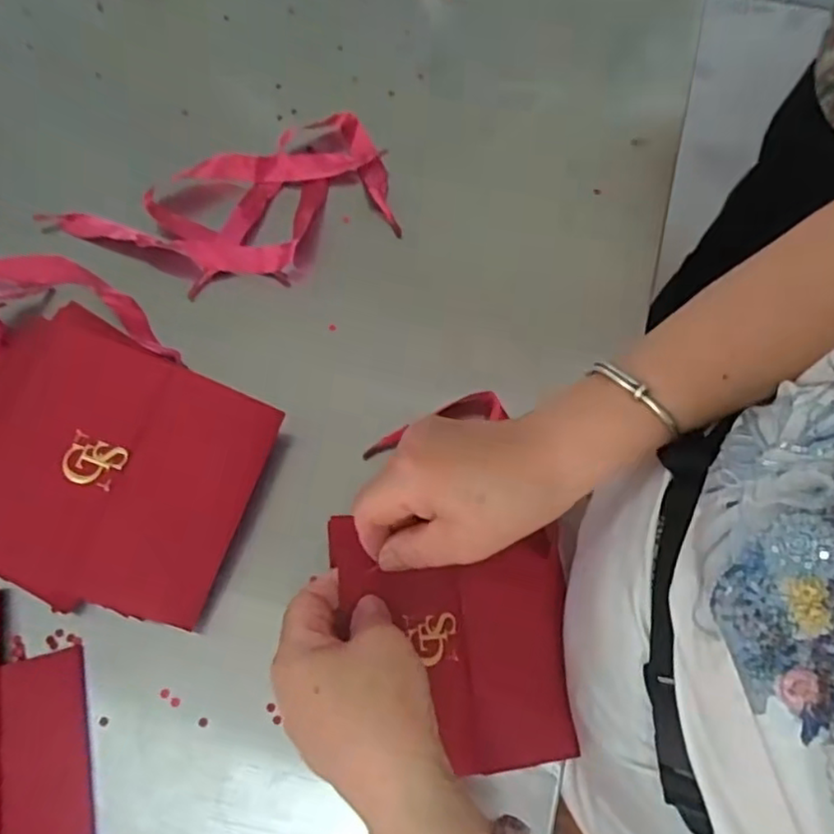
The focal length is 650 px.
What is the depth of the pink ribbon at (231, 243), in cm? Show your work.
Opposite edges: (38, 220), (351, 112)
Actual size ≈ 25.1 cm
Size in the image = √((351 - 38)² + (220 - 112)²) = 331 px
Depth = focal length · actual size / size in the image = 650 · 25.1 / 331 = 49.3 cm
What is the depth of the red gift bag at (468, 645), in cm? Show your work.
Opposite edges: (532, 534), (532, 767)
Actual size ≈ 12.8 cm
Size in the image = 767 - 534 = 233 px
Depth = focal length · actual size / size in the image = 650 · 12.8 / 233 = 35.7 cm
